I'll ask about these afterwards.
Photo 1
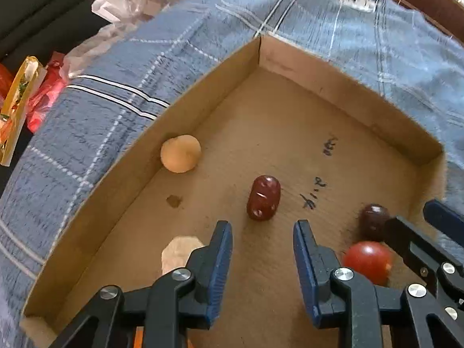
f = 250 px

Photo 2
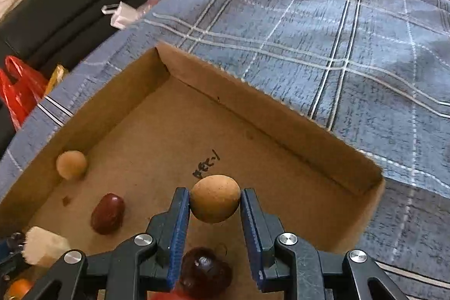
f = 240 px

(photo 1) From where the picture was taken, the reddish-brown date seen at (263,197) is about 16 cm away.
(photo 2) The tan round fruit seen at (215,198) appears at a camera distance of 11 cm.
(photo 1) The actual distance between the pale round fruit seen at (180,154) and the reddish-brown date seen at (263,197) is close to 6 cm.
